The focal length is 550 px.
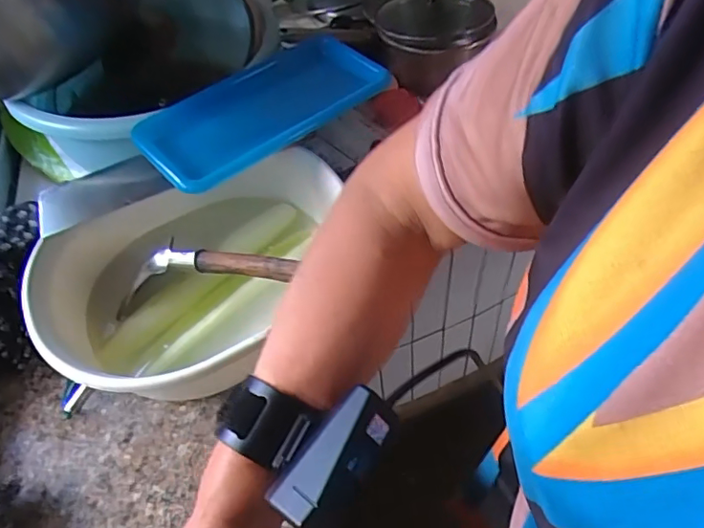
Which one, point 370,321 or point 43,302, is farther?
point 43,302

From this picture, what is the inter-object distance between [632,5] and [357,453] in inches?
8.00

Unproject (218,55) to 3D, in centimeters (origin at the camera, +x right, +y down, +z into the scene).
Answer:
(-22.1, -34.4, 90.2)

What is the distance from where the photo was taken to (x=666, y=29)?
15.3 centimetres

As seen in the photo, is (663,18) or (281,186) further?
(281,186)

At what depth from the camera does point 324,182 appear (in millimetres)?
603

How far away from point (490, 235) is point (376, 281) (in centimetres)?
6.4

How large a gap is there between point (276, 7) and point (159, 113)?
612 mm

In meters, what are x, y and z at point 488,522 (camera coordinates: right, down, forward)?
(0.141, 0.268, 0.566)

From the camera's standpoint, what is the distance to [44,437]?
1.802ft

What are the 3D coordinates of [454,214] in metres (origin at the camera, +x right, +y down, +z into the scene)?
(0.048, -0.023, 0.256)

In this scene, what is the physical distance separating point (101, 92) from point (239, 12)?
22.9 cm

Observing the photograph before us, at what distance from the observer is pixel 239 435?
27.1 cm

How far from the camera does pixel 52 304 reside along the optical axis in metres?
0.536

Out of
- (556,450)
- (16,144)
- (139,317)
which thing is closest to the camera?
(556,450)

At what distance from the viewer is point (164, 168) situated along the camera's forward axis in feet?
1.795

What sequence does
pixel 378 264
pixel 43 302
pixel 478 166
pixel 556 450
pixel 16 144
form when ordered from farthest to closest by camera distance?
pixel 16 144
pixel 43 302
pixel 378 264
pixel 478 166
pixel 556 450

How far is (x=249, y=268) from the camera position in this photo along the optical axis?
1.656 ft

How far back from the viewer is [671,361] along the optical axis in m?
0.143

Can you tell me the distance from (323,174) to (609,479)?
47.5cm

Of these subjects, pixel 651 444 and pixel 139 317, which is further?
pixel 139 317

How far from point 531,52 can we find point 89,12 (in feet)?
2.013

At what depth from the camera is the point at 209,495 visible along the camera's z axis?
0.269 m
